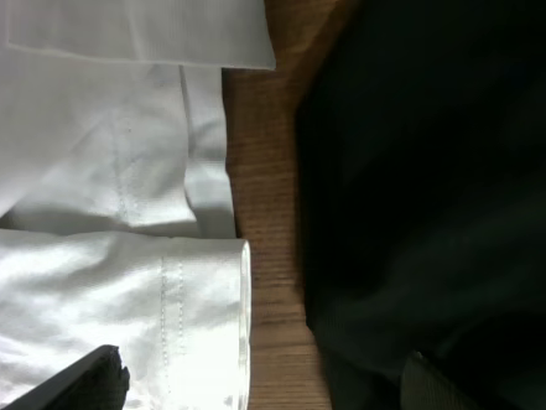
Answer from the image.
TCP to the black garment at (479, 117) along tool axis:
3.6 cm
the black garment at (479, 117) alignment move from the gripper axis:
Right by 5.7 cm and up by 5.2 cm
